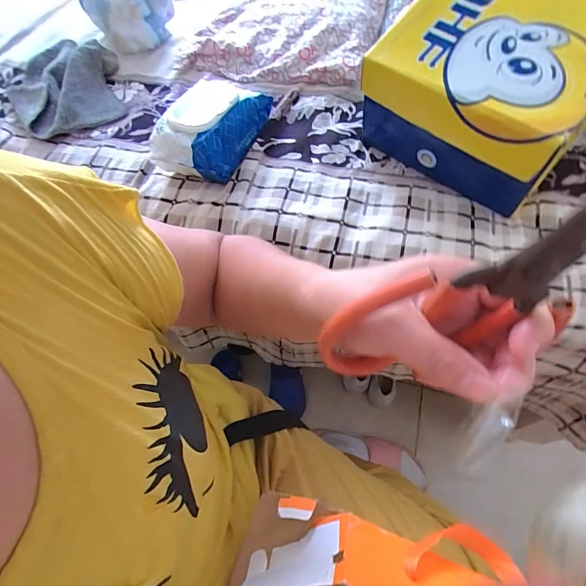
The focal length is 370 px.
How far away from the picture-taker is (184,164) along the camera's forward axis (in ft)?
1.501

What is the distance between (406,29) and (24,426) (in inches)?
19.10

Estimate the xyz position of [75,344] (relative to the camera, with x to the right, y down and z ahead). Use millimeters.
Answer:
(-127, 30, 214)

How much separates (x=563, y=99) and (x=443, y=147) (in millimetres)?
111

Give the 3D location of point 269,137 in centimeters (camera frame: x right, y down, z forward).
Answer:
(-3.2, -21.6, 51.1)

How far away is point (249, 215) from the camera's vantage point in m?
0.442

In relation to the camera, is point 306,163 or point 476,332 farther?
point 306,163

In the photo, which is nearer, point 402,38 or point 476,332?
point 476,332

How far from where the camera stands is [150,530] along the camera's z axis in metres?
0.239

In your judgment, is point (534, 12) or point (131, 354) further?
point (534, 12)

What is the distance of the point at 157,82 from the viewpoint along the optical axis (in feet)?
1.961

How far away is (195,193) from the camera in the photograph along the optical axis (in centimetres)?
46.7

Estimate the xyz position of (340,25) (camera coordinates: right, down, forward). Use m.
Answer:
(0.074, -0.416, 0.572)

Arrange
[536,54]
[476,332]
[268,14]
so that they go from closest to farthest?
[476,332]
[536,54]
[268,14]

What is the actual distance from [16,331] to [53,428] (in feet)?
0.183

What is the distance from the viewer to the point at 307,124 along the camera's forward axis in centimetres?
52.5

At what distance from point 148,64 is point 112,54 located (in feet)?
0.216

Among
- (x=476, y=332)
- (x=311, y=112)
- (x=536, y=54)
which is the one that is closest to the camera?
(x=476, y=332)

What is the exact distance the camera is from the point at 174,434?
26.1cm

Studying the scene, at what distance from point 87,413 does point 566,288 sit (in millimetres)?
437

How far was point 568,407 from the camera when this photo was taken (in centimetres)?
51.1

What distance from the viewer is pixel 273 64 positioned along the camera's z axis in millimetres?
573

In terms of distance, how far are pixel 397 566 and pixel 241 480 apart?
17.7 cm
